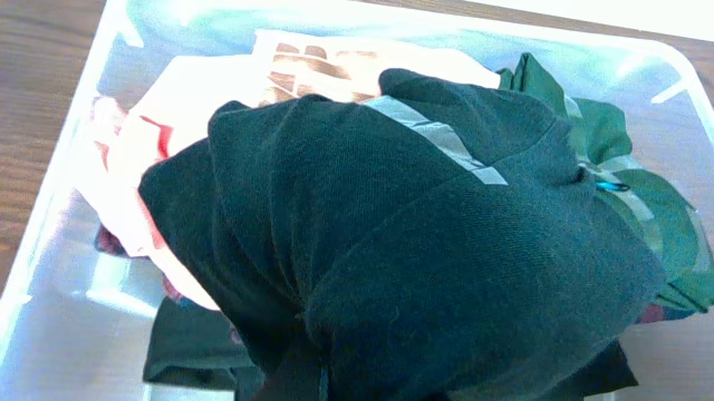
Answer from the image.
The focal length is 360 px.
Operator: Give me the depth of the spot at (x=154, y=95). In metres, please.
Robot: roughly 0.189 metres
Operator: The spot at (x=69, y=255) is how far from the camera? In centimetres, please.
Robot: roughly 16.0 centimetres
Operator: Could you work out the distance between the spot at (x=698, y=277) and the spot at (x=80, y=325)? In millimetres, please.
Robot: roughly 337 millimetres
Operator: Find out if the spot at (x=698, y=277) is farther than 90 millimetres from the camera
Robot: yes
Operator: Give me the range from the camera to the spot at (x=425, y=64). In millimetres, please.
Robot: roughly 223 millimetres
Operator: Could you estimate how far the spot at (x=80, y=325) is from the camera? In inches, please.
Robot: roughly 6.6 inches
